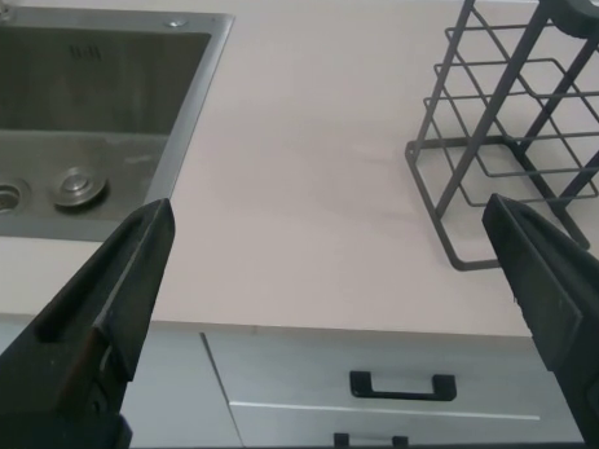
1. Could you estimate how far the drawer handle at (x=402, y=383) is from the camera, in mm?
381 millimeters
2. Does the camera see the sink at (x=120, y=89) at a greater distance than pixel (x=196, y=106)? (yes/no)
Yes
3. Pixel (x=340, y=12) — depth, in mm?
597 millimeters
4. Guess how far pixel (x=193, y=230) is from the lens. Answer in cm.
33.6 centimeters
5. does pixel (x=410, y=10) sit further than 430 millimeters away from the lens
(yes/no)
Yes
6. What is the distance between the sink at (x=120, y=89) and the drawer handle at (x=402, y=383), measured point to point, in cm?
53.3 centimeters
